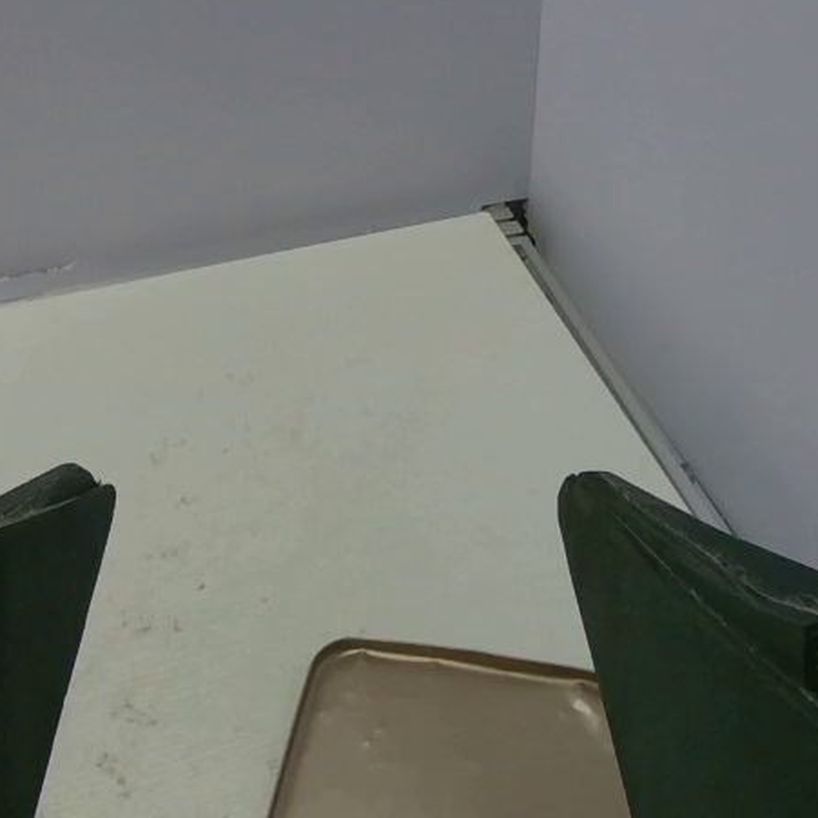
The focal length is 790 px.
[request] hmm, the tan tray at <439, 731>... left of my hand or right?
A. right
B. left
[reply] A. right
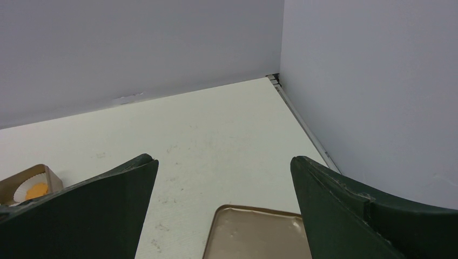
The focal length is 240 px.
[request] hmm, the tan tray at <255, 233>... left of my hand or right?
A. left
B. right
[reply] B. right
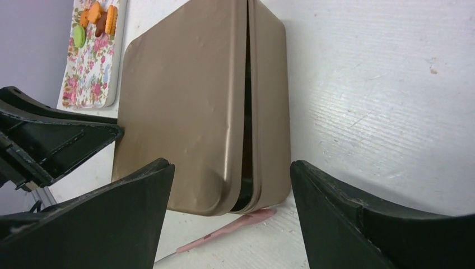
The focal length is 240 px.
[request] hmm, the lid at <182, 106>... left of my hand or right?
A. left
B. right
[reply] A. left
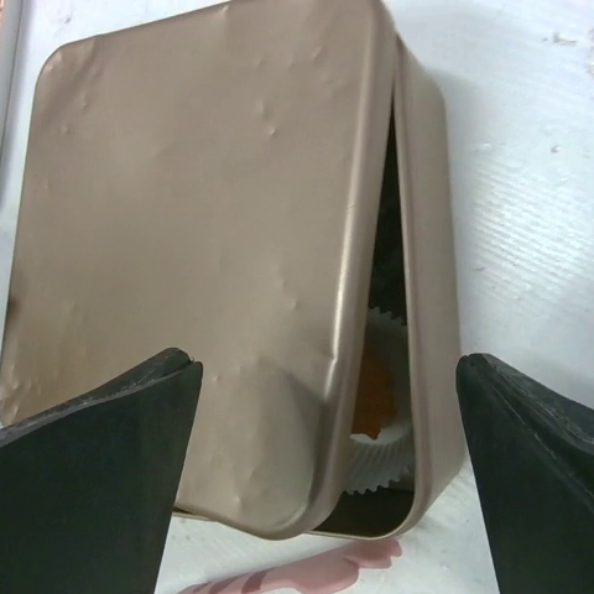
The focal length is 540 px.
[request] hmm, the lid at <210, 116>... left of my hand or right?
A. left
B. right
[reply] A. left
